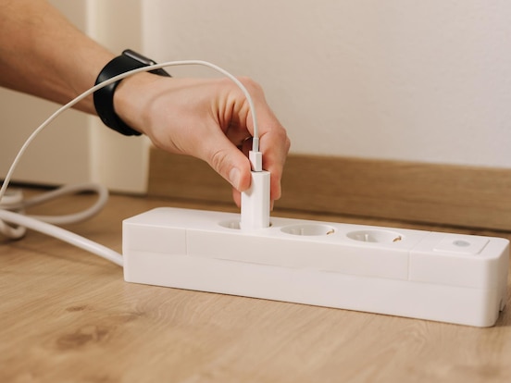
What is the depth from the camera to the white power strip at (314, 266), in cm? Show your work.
Edges: (122, 247), (506, 283)
Physical size across the line of sight ≈ 32.8 cm
Apparent size = √((506 - 122)² + (283 - 247)²) = 386 px
Focal length ≈ 720 px
Distance = focal length × physical size / apparent size = 720 × 32.8 / 386 = 61.2 cm
